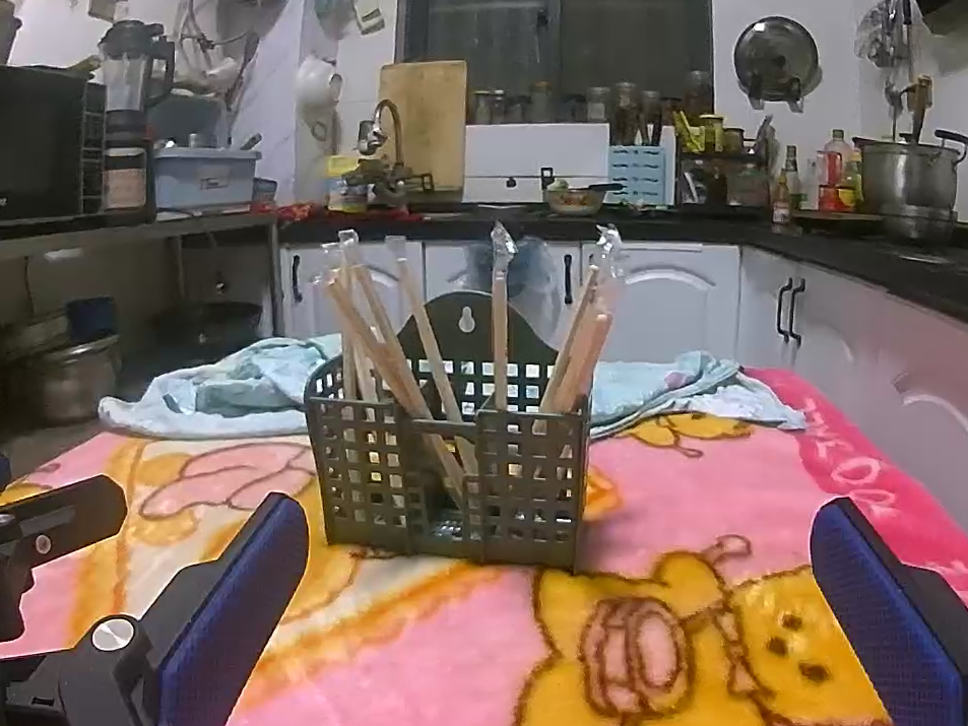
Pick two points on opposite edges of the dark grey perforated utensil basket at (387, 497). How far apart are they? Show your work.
Real span ≈ 17.3 cm
Edges: (435, 553), (458, 293)
Apparent span = √((458 - 435)² + (553 - 293)²) = 261 px
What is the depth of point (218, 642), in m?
0.074
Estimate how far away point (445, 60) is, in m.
2.163
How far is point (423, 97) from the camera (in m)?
2.022
